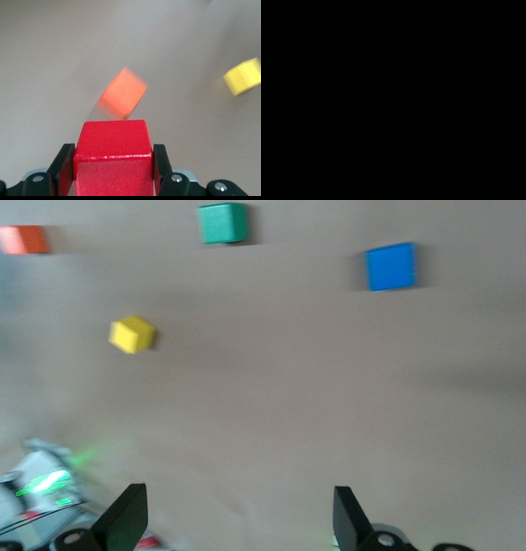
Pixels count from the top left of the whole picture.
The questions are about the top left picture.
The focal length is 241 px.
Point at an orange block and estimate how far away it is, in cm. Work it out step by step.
Pixel: (123, 92)
Opposite edges: (108, 85), (136, 105)
Size in pixels = sqrt((136 - 108)**2 + (105 - 85)**2) = 34 px
True size ~ 5.1 cm
Depth = focal length * true size / size in pixels = 241 * 5.1 / 34 = 36.1 cm
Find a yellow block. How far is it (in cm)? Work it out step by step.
Pixel: (245, 76)
Opposite edges: (239, 64), (251, 88)
Size in pixels = sqrt((251 - 239)**2 + (88 - 64)**2) = 27 px
True size ~ 5.2 cm
Depth = focal length * true size / size in pixels = 241 * 5.2 / 27 = 46.4 cm
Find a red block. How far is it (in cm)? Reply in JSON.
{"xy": [113, 165], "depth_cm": 14.3}
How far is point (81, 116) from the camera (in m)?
0.369
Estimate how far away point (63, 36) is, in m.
0.421
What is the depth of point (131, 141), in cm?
15.9
